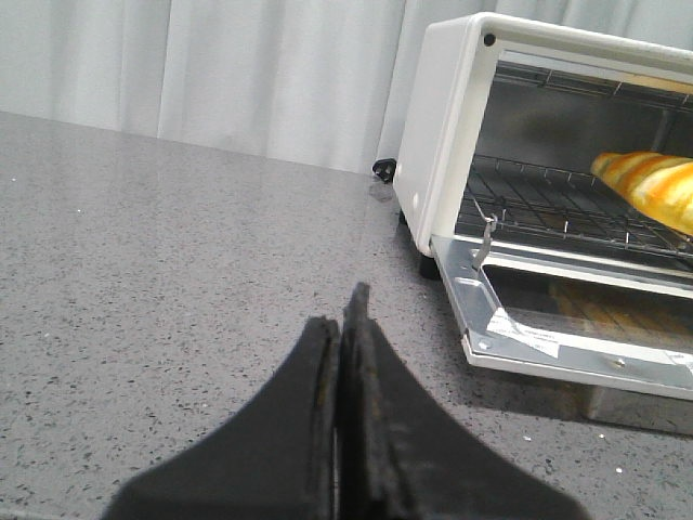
Q: How far off is the spot at pixel <285, 59> from whoever took this picture? No need to be exact.
A: 726 mm.
Q: How far off is the spot at pixel <85, 314> from whoever took this picture? No need to be exact.
A: 305 mm.
Q: How far off is the spot at pixel <200, 38> from whoever took this picture? No need to be exact.
A: 714 mm.
Q: How far off is the spot at pixel <573, 365> from whoever took this picture? No need to be exact.
A: 275 mm.
Q: How far off is the spot at pixel <609, 299> from whoever took this picture? No need to be exact.
A: 451 mm.
